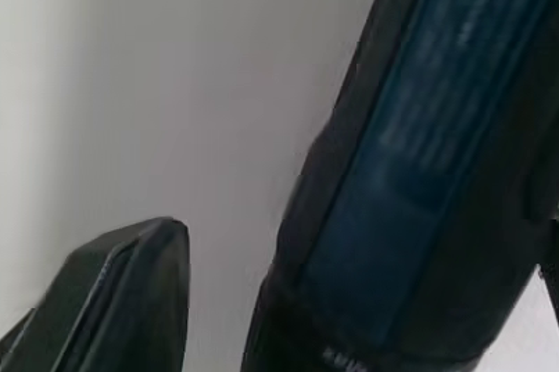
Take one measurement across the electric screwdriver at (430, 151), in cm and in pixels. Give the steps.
Actual span: about 3.4 cm
Edge pixels: (336, 102), (551, 215)
Apparent span = sqrt((551 - 336)^2 + (215 - 102)^2) = 243 px
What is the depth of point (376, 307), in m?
0.077
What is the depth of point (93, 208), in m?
0.114
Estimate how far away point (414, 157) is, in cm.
6.9
